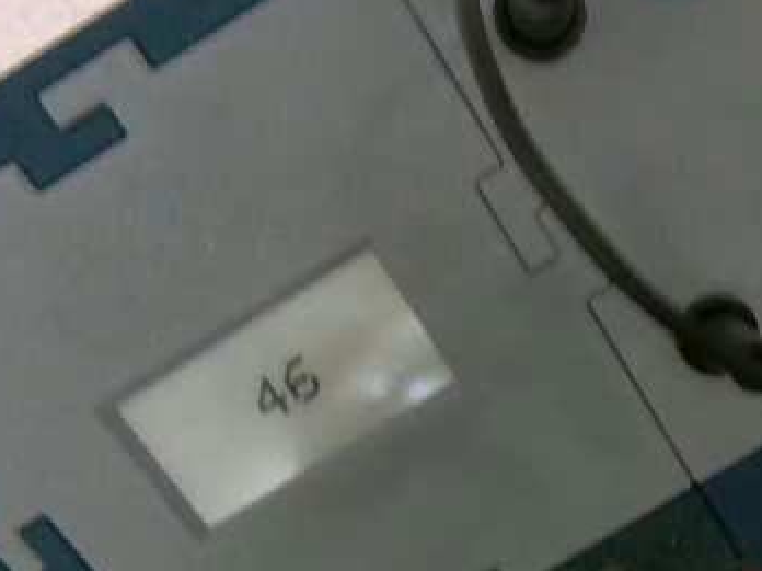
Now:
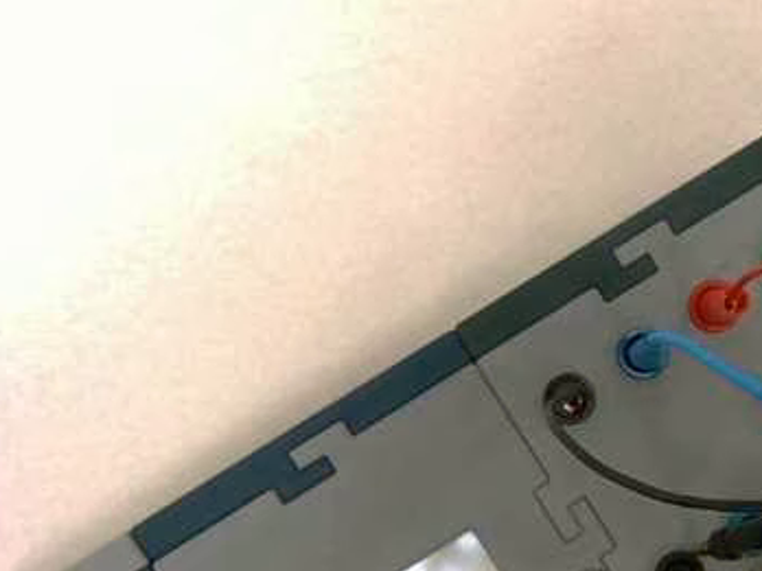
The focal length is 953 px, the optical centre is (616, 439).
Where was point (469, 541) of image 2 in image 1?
[367, 267]
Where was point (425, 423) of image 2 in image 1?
[282, 50]
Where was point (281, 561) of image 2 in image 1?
[42, 292]
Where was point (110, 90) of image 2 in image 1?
out of view
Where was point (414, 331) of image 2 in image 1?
out of view
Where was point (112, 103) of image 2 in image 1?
out of view
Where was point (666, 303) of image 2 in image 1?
out of view
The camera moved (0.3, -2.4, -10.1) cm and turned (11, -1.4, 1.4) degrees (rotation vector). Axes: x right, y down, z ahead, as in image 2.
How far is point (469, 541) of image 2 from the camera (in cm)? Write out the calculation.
Same point in image 1: (367, 267)
Lens distortion: small
With the camera's turn undone = (367, 267) rotated by (-11, 1.4, -1.4) degrees = (394, 458)
Disparity in y = 458 - 541 = -83 px
Pixels from centre = 458 - 439 = 19 px
Depth = (focal length * move down - pixels from centre * move ahead) / disparity = (953 * (-2.4) - 19 * (-10.1)) / (-83) = (-2287.2 - (-191.9)) / (-83) = -2095.3 / (-83) = 25.2 cm
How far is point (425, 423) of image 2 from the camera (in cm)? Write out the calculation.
Same point in image 1: (282, 50)
Lens distortion: small
With the camera's turn undone = (282, 50) rotated by (-11, 1.4, -1.4) degrees = (319, 260)
Disparity in y = 260 - 423 = -163 px
Pixels from centre = 260 - 439 = -179 px
Depth = (focal length * move down - pixels from centre * move ahead) / disparity = (953 * (-2.4) - (-179) * (-10.1)) / (-163) = (-2287.2 - 1807.9) / (-163) = -4095.1 / (-163) = 25.1 cm
